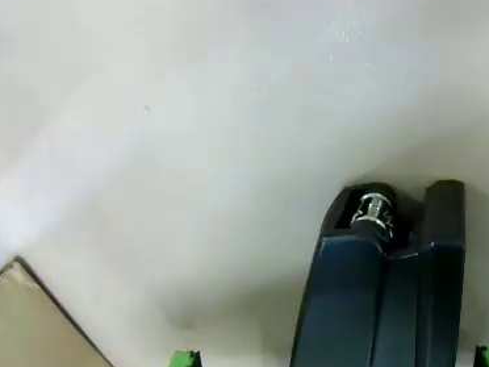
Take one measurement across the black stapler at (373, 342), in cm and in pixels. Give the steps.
True size: about 3.9 cm
Endpoints: (295, 332), (456, 353)
Apparent size = sqrt((456 - 295)^2 + (353 - 332)^2) = 162 px
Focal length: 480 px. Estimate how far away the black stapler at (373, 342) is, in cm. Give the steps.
Distance from the camera = focal length * true size / apparent size = 480 * 3.9 / 162 = 11.6 cm
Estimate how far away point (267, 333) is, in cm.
16.0
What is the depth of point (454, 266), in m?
0.099
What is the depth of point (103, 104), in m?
0.128
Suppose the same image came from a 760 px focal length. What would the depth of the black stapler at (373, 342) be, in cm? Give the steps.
Distance from the camera = focal length * true size / apparent size = 760 * 3.9 / 162 = 18.3 cm
